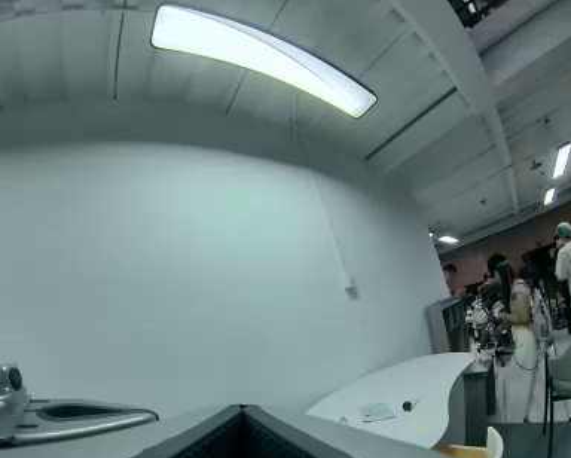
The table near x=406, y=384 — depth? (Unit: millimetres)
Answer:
Along the camera's viewing axis, the table near x=406, y=384 is 844 mm out.
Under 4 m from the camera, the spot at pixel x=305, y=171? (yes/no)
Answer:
Yes
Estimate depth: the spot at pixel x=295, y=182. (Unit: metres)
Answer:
The z-distance from the camera to the spot at pixel x=295, y=182 is 1.509 m.
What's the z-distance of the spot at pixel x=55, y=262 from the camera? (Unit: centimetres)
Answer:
The camera is separated from the spot at pixel x=55, y=262 by 55.3 cm.
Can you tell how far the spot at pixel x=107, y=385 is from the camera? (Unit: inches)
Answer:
Along the camera's viewing axis, the spot at pixel x=107, y=385 is 18.2 in out.
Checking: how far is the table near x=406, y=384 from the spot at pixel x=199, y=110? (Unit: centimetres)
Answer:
Straight-line distance, the table near x=406, y=384 to the spot at pixel x=199, y=110: 189.8 cm.
